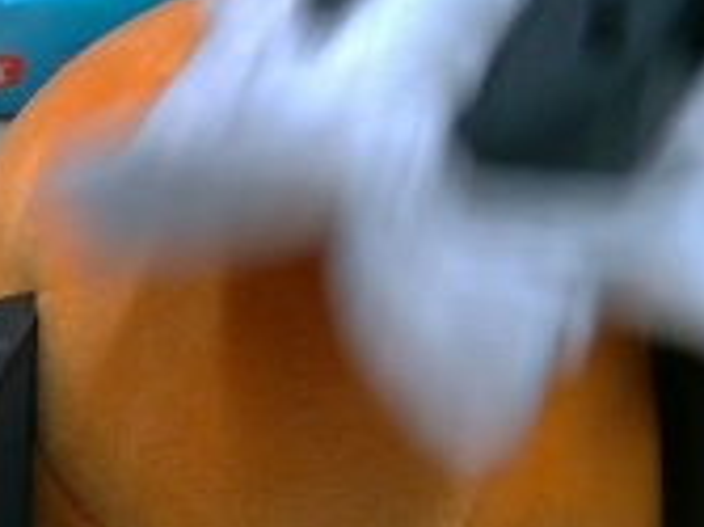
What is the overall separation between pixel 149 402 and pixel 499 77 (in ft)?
0.128

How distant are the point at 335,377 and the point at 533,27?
0.029m

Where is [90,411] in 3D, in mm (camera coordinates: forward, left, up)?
(79, 23, -13)

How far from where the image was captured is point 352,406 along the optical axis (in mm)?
71

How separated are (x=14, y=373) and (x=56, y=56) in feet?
0.722

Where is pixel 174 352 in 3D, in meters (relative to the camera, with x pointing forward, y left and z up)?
(0.076, 0.015, -0.007)

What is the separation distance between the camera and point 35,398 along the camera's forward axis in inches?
3.27

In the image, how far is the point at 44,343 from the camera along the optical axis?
83 millimetres

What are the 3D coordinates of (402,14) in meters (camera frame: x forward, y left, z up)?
(0.061, -0.003, 0.016)

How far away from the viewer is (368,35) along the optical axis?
6.1 cm

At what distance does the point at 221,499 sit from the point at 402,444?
16mm

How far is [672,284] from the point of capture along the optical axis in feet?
0.230

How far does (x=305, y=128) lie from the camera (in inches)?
2.39

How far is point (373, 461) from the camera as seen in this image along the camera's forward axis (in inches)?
2.79

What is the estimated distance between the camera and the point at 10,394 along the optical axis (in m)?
0.077

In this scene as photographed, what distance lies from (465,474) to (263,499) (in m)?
0.016

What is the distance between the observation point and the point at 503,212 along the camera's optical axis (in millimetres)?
64
